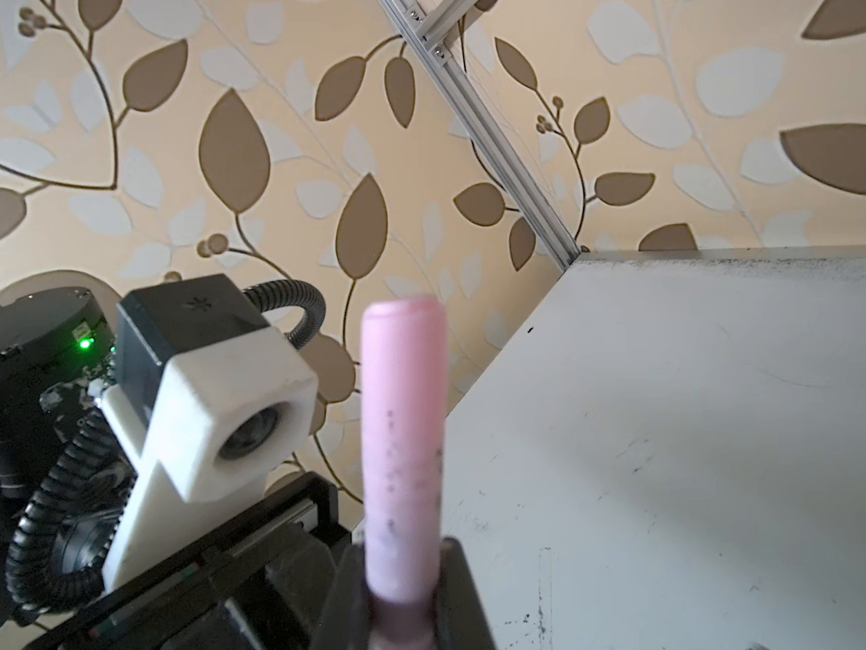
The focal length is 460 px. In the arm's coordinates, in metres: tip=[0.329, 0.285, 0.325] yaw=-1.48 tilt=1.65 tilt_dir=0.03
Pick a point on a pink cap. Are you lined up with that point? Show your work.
Pink cap: at (400, 418)
Where the gripper would land, going straight down: below the picture
Error right in the picture ≈ 0.027 m
Error up in the picture ≈ -0.012 m (as if seen from straight overhead; perspective puts the point's pixel above the landing spot)
Picture right, in the arm's axes = (cos(yaw), sin(yaw)) = (cos(-1.48), sin(-1.48)) = (0.091, -0.996)
Picture up, in the arm's axes = (-sin(yaw), cos(yaw)) = (0.996, 0.091)
Move = error right · picture right + error up · picture up = 0.027 · (0.091, -0.996) + (-0.012) · (0.996, 0.091) = (-0.009, -0.028) m
New position = tip + move = (0.329, 0.285) + (-0.009, -0.028) = (0.320, 0.257) m
Distance to move = √((-0.009)² + (-0.028)²) = 0.029 m
Lined up (within 0.02 m)? 0.029 ≥ 0.02, so no
